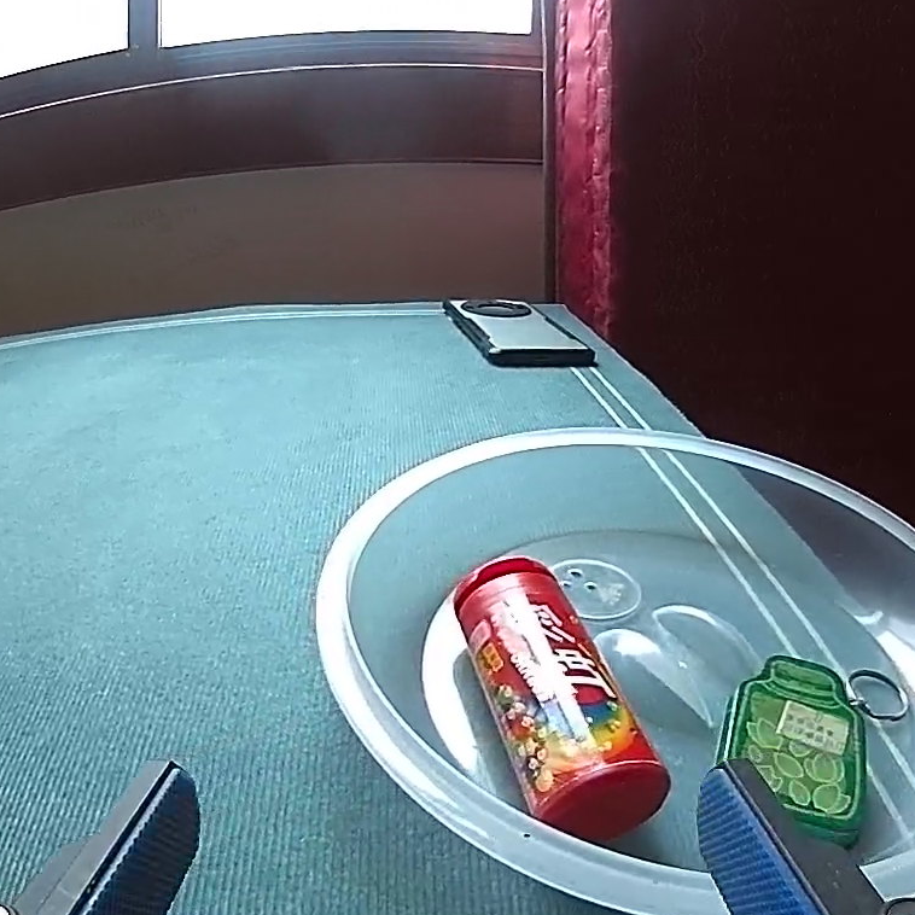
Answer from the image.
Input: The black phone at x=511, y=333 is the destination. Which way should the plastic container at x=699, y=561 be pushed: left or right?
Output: left
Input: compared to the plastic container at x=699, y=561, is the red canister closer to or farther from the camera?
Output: closer
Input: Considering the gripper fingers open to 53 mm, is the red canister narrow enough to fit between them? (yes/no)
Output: yes
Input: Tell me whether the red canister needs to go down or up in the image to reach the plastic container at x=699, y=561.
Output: up
